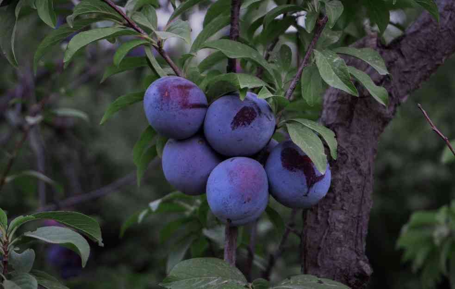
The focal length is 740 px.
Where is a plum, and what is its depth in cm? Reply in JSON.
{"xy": [239, 125], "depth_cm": 55.0}
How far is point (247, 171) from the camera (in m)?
0.548
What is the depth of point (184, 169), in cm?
56.7
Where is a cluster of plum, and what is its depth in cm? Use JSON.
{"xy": [229, 151], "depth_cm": 56.4}
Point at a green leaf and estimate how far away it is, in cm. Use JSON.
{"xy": [93, 37], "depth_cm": 53.9}
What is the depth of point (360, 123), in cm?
65.4
